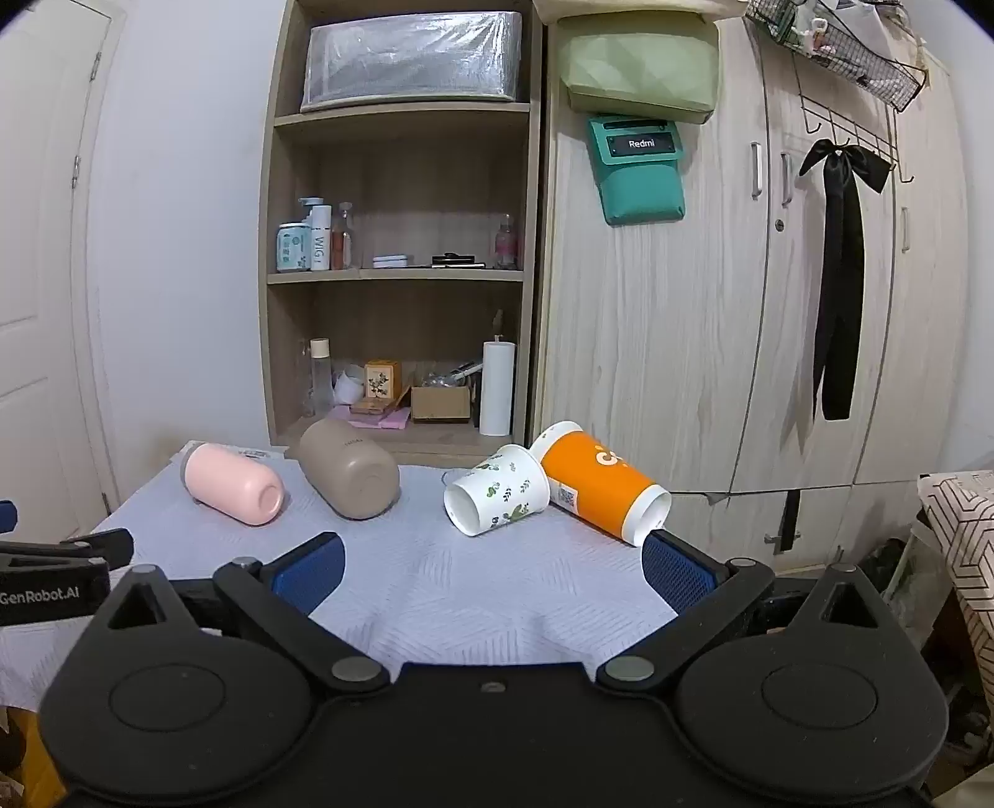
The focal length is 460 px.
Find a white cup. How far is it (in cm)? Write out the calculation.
Position in the image: (497, 491)
Opposite edges: (447, 513), (543, 469)
Span in pixels = √((543 − 447)² + (513 − 469)²) = 106 px
True span ≈ 10.0 cm
Distance = focal length × true span / span in pixels = 460 × 10.0 / 106 = 43.4 cm
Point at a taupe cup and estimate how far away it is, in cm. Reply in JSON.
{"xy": [348, 468], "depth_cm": 40.5}
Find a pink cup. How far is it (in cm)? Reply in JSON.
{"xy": [233, 482], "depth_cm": 38.8}
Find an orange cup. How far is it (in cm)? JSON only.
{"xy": [597, 482], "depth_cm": 42.3}
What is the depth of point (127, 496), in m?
1.282
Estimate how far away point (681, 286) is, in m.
0.687
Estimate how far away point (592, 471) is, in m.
0.431
